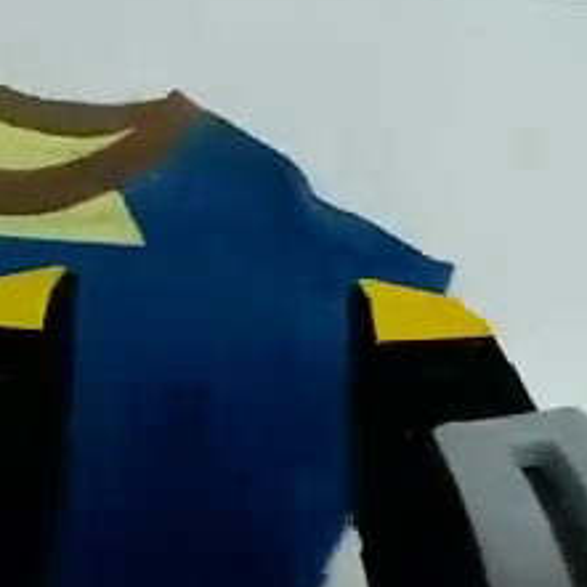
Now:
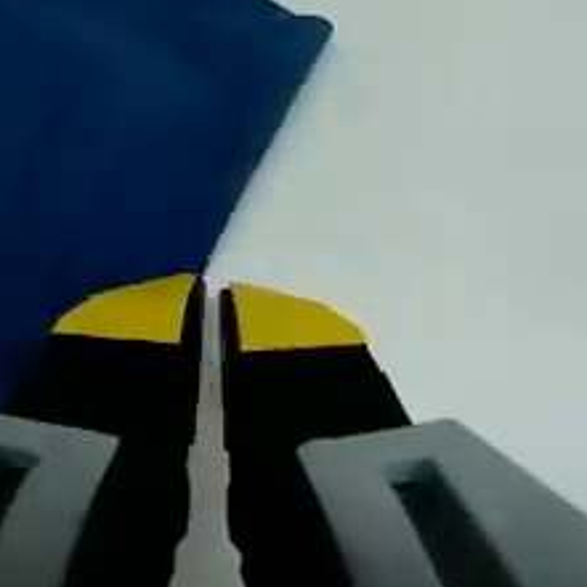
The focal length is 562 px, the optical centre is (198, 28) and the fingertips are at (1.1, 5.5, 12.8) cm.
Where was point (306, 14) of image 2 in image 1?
[434, 260]
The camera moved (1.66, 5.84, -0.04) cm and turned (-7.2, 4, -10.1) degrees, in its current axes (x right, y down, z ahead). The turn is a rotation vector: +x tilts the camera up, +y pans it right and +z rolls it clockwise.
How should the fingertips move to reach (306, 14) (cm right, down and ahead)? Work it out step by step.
Same point in image 1: (434, 260)
Lens distortion: too large to triangulate
Estimated depth: about 16.9 cm
Right of the camera = (x - centre x) * depth / focal length = (306 - 198) * 16.9 / 562 = 3.2 cm
Down from the camera = (y - centre y) * depth / focal length = (14 - 28) * 16.9 / 562 = -0.4 cm
From the fingertips = (right, down, depth) - fingertips = (3.2, -0.4, 16.9) - (1.1, 5.5, 12.8) = (2.1, -5.9, 4.1) cm
Between the fingers? no
